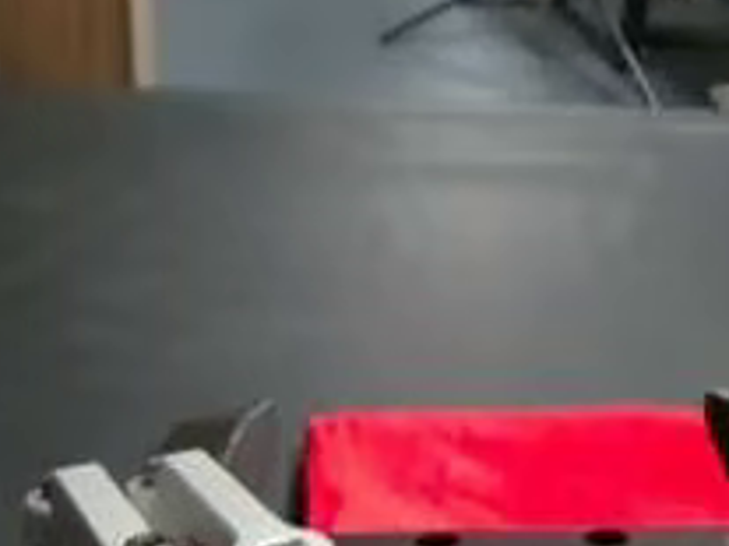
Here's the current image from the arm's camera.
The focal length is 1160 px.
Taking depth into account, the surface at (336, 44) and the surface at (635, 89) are 64.8 cm apart.
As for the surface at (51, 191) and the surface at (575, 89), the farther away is the surface at (575, 89).
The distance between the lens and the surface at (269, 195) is 45.6 cm.
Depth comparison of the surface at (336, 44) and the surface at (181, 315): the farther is the surface at (336, 44).
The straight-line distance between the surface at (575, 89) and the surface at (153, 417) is 210.5 cm.
